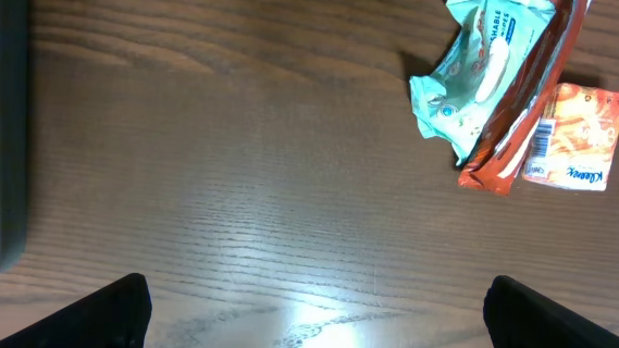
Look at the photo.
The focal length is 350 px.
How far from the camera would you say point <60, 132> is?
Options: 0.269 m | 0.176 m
0.269 m

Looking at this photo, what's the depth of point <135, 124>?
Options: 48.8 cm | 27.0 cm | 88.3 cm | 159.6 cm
27.0 cm

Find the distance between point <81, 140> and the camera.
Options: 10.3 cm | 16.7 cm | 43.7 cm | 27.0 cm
27.0 cm

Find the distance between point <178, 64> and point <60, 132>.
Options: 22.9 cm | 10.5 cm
10.5 cm

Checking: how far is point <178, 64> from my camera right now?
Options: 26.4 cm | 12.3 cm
26.4 cm

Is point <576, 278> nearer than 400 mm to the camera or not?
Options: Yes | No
Yes

